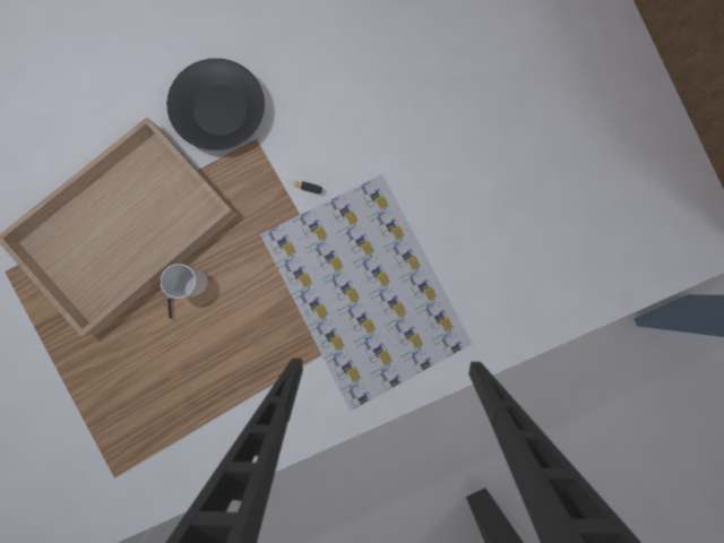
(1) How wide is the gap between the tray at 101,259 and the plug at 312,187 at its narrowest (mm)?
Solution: 96 millimeters
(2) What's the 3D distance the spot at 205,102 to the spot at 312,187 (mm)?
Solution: 214 millimeters
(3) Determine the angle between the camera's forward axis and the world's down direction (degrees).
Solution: 4°
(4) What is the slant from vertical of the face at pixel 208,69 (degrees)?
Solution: 64°
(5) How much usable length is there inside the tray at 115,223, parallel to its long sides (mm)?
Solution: 251 millimeters
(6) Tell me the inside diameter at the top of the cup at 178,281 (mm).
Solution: 44 millimeters
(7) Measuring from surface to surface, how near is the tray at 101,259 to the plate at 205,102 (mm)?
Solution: 16 millimeters
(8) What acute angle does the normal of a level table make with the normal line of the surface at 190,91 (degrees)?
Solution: 28°
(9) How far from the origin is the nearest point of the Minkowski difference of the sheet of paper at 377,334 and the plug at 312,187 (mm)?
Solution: 14 millimeters
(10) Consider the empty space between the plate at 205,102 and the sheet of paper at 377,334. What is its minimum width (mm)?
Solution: 130 millimeters
